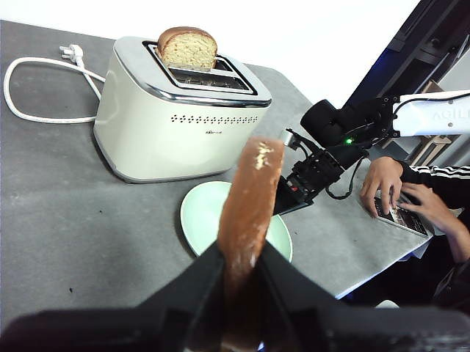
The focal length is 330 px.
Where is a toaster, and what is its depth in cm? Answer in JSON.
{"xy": [172, 122], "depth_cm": 45.3}
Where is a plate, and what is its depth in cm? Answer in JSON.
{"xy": [203, 203], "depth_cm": 56.1}
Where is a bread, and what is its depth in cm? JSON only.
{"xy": [183, 45], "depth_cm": 49.9}
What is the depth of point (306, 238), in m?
0.634
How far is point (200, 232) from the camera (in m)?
0.515
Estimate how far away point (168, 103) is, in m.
0.428
